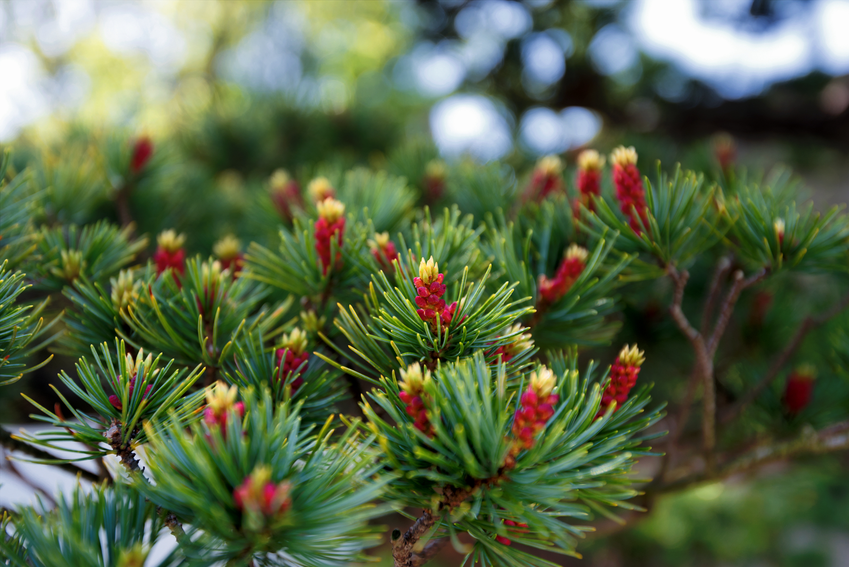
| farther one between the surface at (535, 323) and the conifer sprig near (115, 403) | the surface at (535, 323) |
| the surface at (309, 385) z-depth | 11.1 in |
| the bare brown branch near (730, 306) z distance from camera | 13.0 in |
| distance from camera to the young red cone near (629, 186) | 12.4 in |
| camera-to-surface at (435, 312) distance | 9.7 in |
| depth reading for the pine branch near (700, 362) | 13.6 in |
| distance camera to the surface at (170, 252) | 13.5 in |
